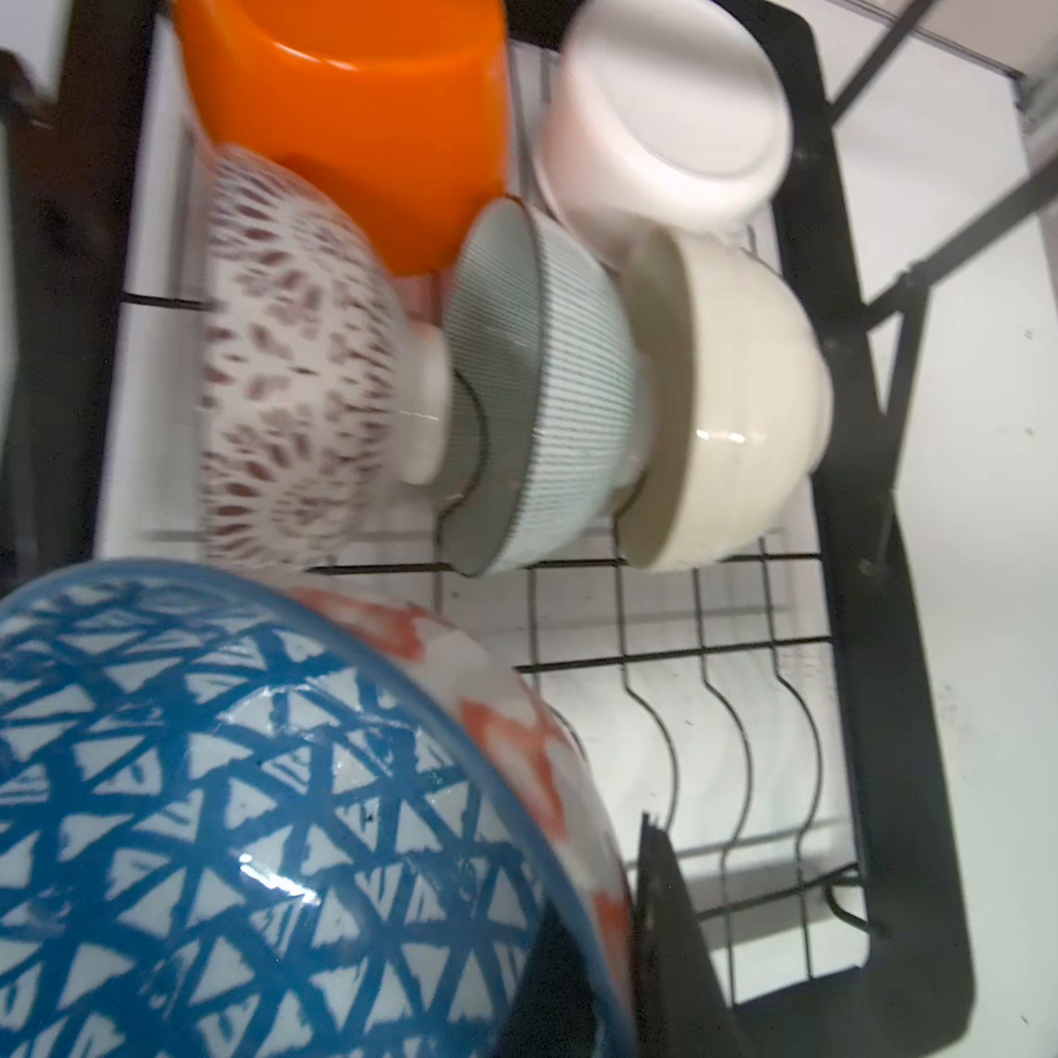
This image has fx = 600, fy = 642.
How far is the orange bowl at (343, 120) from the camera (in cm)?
18.9
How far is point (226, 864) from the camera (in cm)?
12.0
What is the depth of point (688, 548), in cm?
18.5
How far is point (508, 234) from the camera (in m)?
0.191
